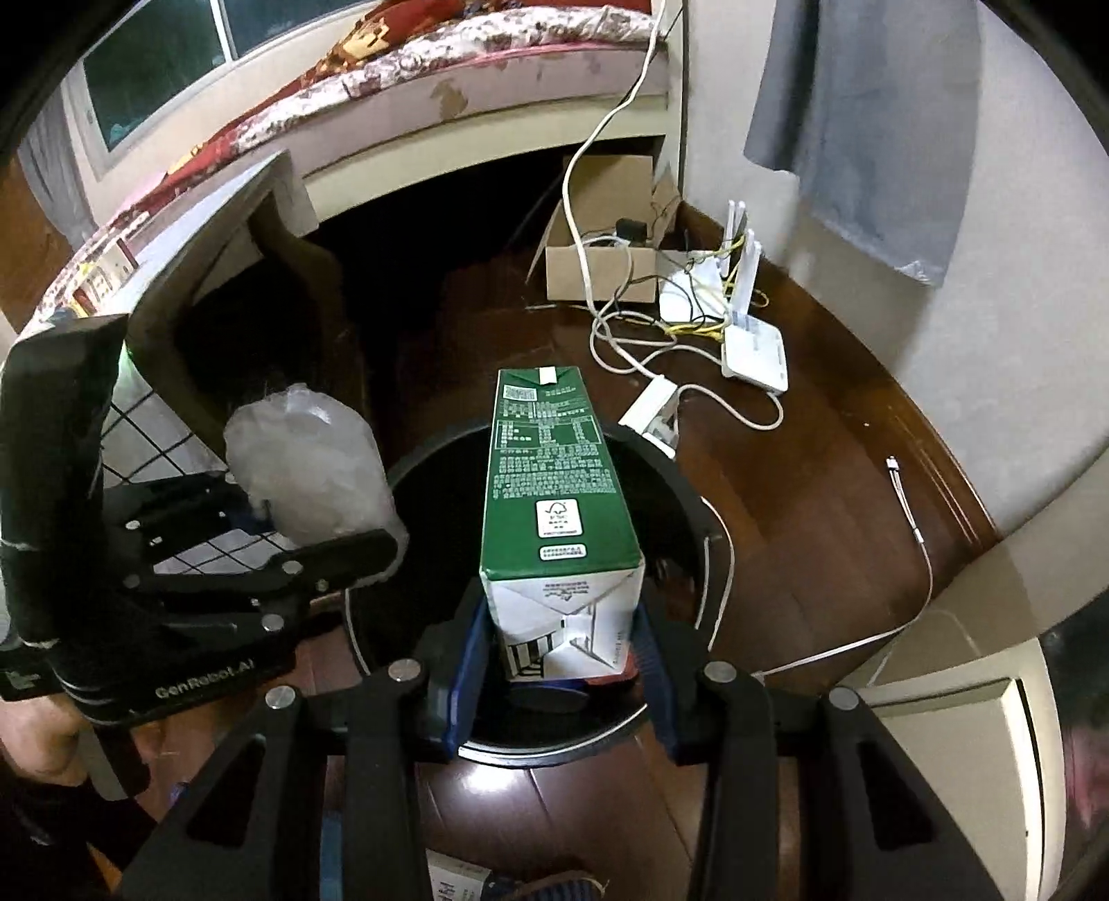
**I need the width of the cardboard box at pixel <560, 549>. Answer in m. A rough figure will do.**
roughly 0.04 m

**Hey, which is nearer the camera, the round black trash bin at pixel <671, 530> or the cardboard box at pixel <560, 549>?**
the cardboard box

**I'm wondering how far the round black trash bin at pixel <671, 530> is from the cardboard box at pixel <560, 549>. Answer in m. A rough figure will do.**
roughly 0.20 m

